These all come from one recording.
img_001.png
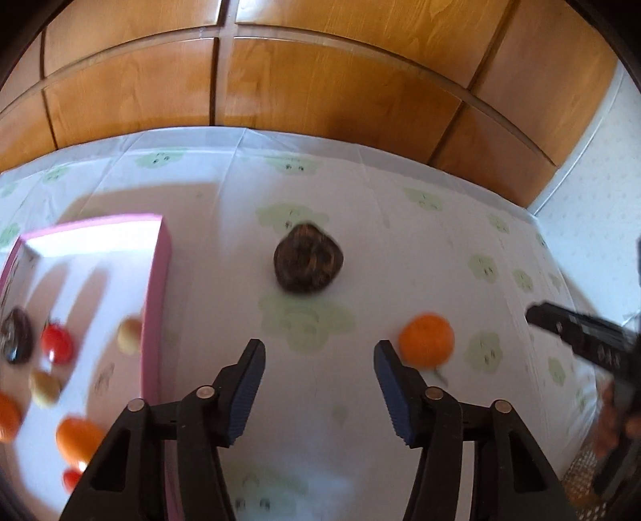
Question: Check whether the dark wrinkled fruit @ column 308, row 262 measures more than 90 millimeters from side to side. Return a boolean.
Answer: false

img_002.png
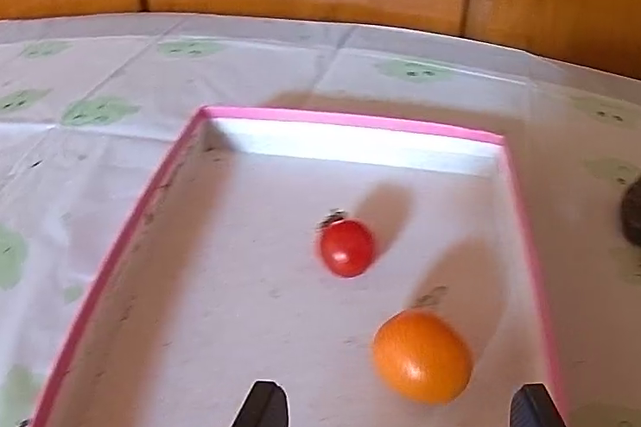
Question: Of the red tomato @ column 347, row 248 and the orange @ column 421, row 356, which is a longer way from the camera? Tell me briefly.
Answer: Looks like the red tomato.

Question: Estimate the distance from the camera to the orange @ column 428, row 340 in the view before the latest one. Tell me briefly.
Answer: Roughly 151 millimeters.

